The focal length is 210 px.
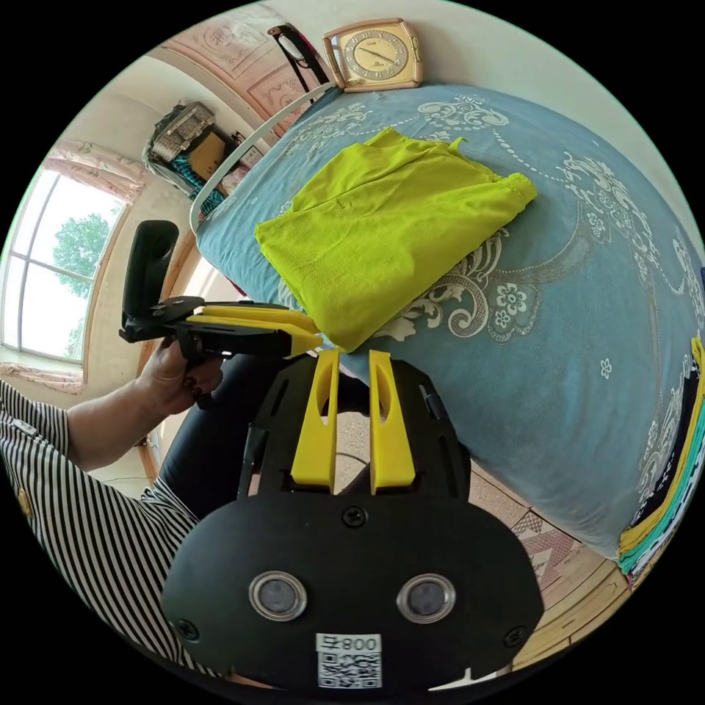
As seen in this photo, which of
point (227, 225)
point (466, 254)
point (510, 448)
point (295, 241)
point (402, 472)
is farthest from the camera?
point (227, 225)

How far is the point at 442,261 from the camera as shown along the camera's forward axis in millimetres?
181

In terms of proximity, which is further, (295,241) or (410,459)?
(295,241)

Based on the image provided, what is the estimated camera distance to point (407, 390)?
0.092m

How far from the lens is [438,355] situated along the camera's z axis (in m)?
0.187

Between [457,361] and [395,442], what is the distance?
0.140 metres

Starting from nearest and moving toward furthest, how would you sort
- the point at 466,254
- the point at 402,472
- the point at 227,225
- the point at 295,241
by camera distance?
the point at 402,472 < the point at 466,254 < the point at 295,241 < the point at 227,225

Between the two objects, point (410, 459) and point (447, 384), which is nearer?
point (410, 459)

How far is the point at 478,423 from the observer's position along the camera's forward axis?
164 mm

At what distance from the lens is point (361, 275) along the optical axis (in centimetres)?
19.6

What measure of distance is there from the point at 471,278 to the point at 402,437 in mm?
193

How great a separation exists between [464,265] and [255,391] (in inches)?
11.66

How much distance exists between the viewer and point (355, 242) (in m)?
0.209

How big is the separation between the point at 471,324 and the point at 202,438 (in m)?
0.343

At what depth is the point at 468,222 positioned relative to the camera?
172 mm

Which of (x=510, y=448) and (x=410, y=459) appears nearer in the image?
(x=410, y=459)

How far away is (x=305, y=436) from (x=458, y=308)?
0.615 ft

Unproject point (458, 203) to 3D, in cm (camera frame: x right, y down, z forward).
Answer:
(11.8, -17.3, 17.8)

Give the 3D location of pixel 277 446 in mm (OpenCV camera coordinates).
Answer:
(-27, 32, 66)

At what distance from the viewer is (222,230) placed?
15.71 inches

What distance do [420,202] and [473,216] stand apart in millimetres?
70

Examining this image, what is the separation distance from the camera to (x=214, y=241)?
0.406 meters

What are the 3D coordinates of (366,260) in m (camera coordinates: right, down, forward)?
(0.011, -0.099, 0.199)
